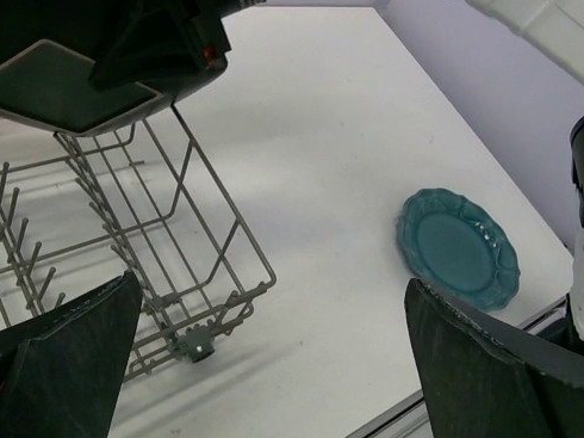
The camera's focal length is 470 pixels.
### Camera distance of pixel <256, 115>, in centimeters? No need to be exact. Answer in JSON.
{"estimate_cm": 71}

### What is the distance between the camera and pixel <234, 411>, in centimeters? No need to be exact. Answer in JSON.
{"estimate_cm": 46}

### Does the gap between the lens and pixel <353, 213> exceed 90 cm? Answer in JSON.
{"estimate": false}

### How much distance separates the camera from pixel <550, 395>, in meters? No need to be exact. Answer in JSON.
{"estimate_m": 0.07}

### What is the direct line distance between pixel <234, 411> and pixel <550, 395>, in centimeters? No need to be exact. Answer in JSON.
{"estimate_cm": 44}

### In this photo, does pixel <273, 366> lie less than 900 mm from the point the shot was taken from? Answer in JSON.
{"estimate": true}

